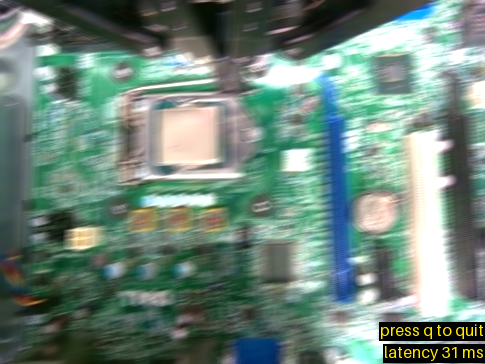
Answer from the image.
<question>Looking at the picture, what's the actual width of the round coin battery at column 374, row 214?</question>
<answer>Something like 2.3 centimetres.</answer>
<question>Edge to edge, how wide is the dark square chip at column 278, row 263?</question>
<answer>Something like 1.4 centimetres.</answer>
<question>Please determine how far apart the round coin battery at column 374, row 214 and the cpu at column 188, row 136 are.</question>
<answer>~10.2 centimetres</answer>
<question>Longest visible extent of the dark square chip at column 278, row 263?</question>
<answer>Around 2.0 centimetres, longest side.</answer>
